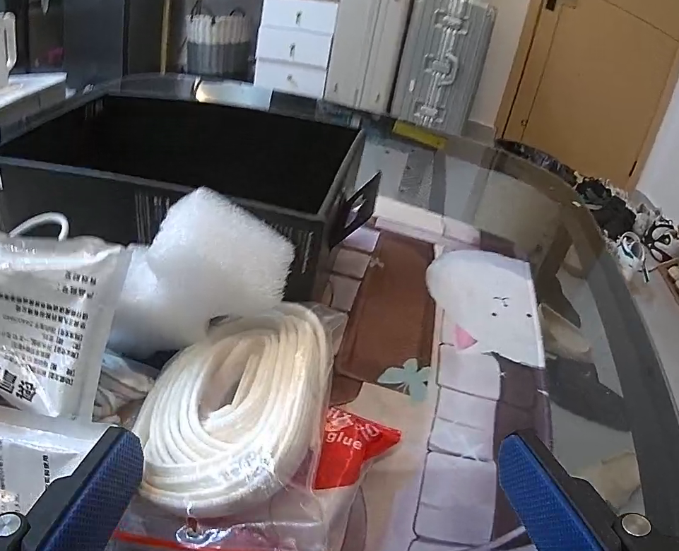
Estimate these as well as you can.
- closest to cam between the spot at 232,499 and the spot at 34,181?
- Looks like the spot at 232,499.
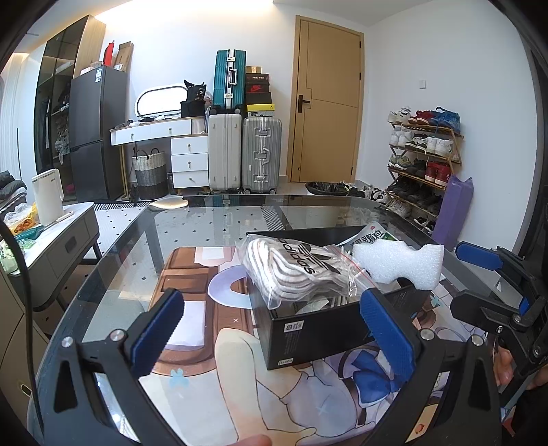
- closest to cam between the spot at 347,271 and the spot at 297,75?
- Looks like the spot at 347,271.
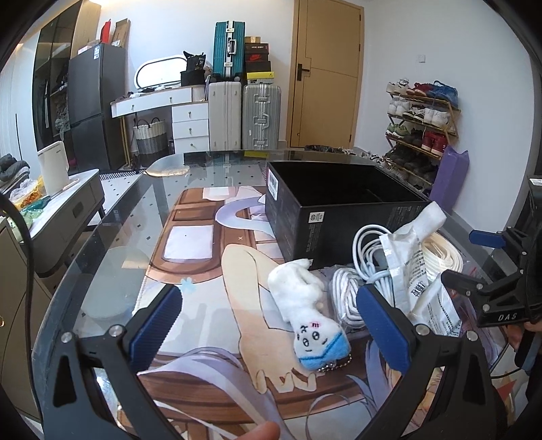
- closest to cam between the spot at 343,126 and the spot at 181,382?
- Looks like the spot at 181,382.
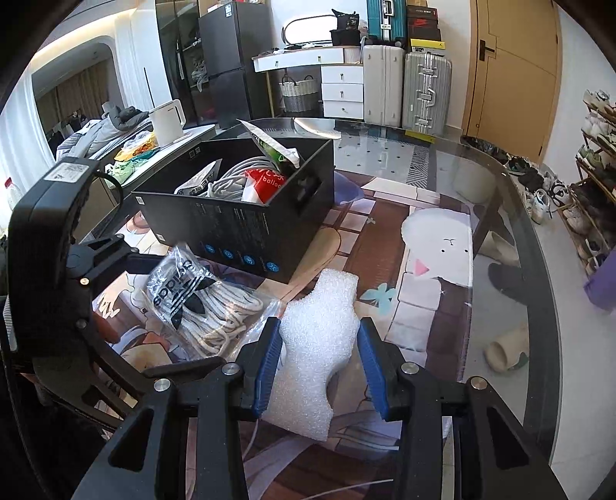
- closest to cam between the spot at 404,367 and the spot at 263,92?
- Looks like the spot at 404,367.
